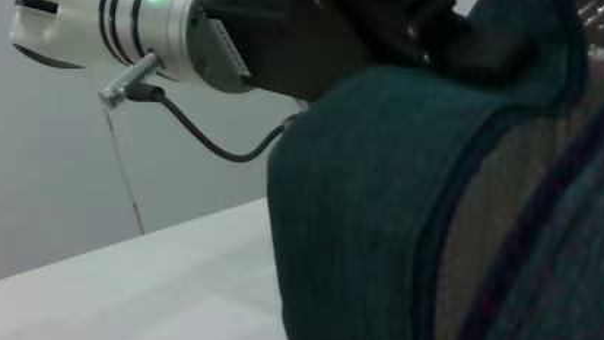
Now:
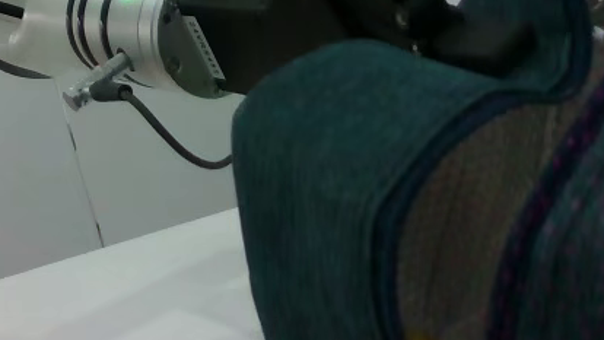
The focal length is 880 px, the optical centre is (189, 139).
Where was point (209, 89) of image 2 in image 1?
[236, 85]
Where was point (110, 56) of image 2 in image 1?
[141, 54]
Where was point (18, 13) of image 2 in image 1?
[52, 9]
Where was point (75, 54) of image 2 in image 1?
[107, 49]
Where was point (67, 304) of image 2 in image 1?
[104, 293]
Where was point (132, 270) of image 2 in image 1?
[167, 259]
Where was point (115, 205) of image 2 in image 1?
[153, 188]
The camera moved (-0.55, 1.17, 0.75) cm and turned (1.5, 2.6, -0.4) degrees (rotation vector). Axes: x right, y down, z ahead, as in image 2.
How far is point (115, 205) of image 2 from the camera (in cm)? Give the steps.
Match in image 1: (153, 188)
Lens distortion: small
Without the rotation = (153, 188) rotated by (-1.5, -2.6, 0.4) degrees = (112, 211)
Disparity in y = 211 - 205 = 6 px, too small to triangulate
Depth: about 143.8 cm
